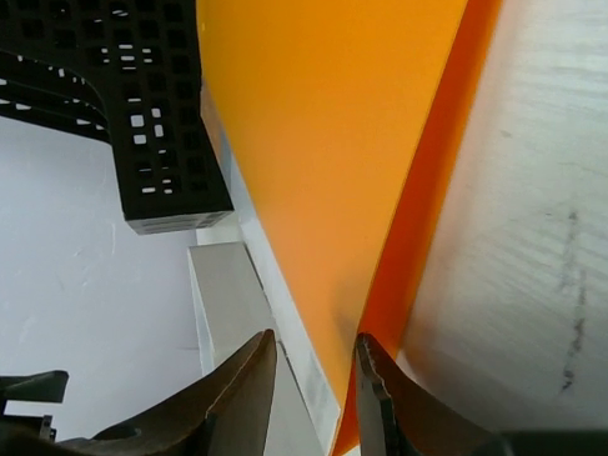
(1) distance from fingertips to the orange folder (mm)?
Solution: approx. 86 mm
